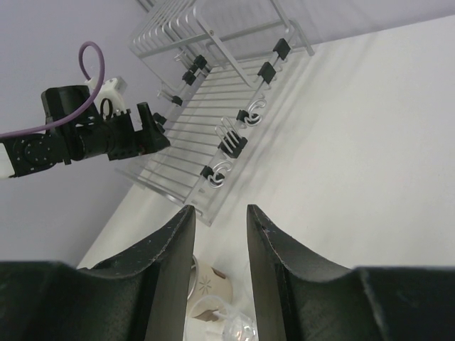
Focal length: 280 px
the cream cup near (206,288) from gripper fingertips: 233 millimetres
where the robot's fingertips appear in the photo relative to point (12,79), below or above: below
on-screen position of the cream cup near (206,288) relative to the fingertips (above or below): below
